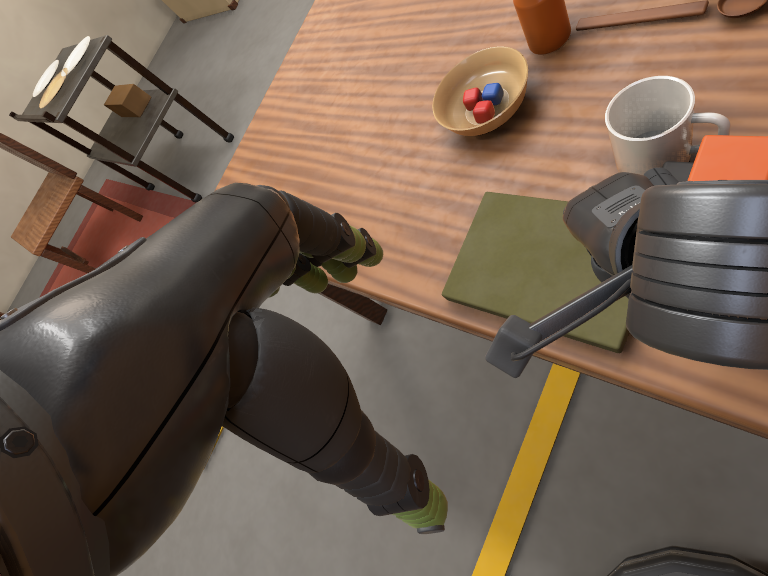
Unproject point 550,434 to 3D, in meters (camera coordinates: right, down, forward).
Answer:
(0.481, 0.423, 1.277)

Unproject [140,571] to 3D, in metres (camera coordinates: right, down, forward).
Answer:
(-1.087, 1.265, 1.973)

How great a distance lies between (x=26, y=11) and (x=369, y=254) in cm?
509.2

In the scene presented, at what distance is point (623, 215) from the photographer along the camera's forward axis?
269 mm

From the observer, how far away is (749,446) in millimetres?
1053

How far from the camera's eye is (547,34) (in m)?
0.713

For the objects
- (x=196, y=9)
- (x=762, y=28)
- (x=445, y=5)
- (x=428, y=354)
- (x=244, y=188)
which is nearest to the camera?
(x=244, y=188)

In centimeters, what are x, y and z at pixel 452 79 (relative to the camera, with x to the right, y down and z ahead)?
(12.3, -37.3, 79.1)

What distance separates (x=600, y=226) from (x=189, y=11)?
4941mm

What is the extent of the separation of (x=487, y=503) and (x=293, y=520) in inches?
29.94

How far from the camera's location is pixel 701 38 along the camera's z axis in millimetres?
616

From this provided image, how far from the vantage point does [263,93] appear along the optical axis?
116.28 inches

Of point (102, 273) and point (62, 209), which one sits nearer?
point (102, 273)

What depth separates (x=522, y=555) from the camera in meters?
1.220

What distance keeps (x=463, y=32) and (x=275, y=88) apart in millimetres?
559

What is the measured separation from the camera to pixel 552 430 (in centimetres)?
127.8

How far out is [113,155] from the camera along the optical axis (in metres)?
2.720

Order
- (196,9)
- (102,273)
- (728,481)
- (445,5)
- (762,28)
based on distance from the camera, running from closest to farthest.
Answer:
(102,273) < (762,28) < (445,5) < (728,481) < (196,9)

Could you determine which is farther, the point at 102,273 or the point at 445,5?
the point at 445,5

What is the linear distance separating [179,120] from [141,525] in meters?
4.053

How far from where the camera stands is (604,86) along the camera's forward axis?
0.670 meters

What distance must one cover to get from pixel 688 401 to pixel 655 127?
358 millimetres
